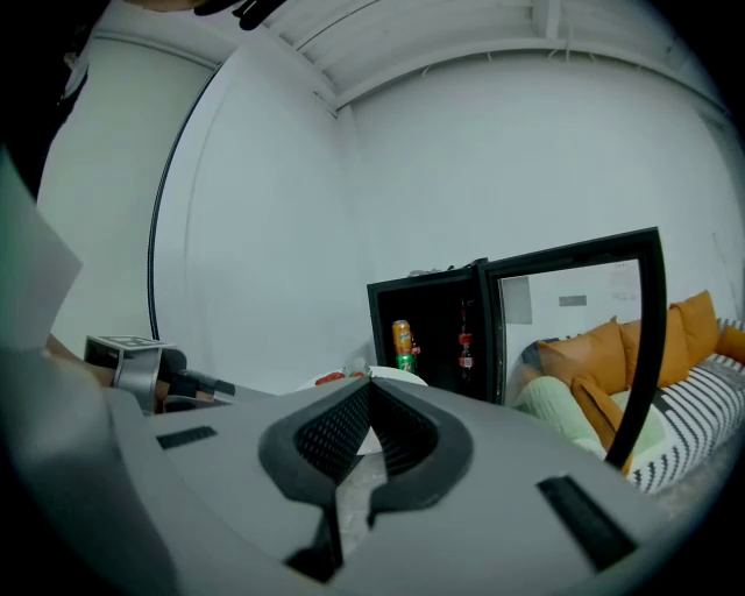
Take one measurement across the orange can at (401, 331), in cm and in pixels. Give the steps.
Real span ≈ 10.7 cm
Edges: (400, 320), (403, 352)
Apparent span = sqrt((403 - 400)^2 + (352 - 320)^2) = 32 px
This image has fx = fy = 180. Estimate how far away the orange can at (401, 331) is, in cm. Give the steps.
Distance = focal length * real span / apparent span = 180 * 10.7 / 32 = 60.2 cm
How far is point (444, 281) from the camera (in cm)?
47.0
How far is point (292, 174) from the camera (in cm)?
67.2
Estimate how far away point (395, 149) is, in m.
0.874
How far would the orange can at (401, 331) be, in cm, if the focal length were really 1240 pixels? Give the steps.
Distance = focal length * real span / apparent span = 1240 * 10.7 / 32 = 414.6 cm
